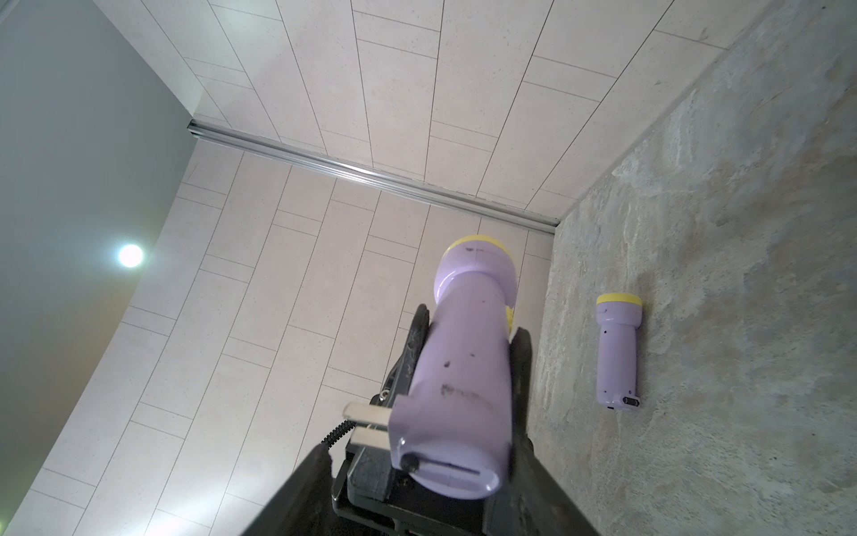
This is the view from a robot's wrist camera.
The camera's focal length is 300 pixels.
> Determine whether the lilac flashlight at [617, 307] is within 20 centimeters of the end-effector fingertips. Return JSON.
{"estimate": false}
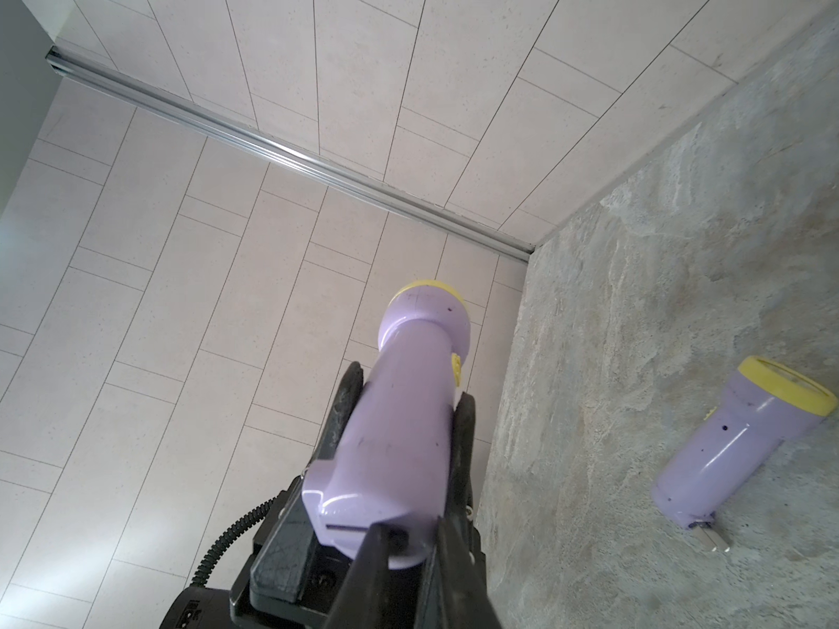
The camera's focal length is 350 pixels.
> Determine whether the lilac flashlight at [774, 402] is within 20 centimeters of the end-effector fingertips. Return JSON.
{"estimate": false}
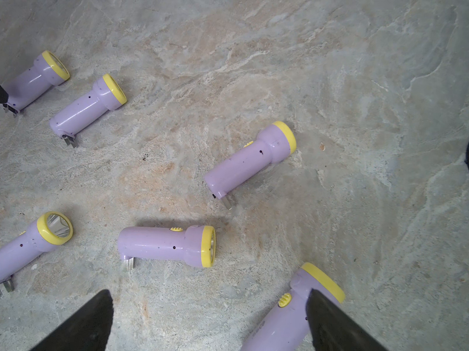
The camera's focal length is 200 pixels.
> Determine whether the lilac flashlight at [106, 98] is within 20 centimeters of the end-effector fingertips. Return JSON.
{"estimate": false}
